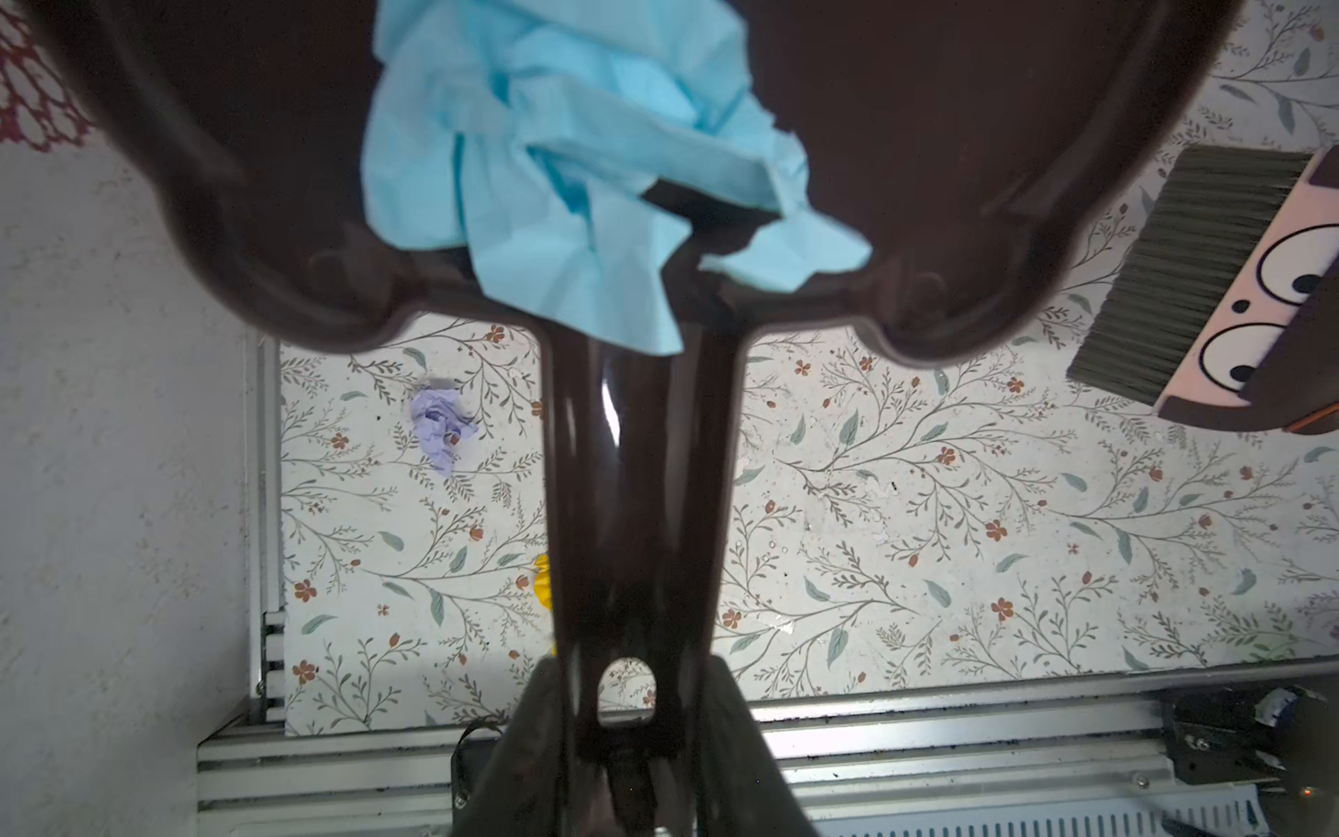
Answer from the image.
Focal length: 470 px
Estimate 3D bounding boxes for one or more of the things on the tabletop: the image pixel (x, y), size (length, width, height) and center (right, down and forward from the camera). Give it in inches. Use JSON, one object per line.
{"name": "crumpled purple paper", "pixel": [438, 416], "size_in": [2.7, 1.7, 1.0], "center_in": [-7.6, 0.3, 15.5]}

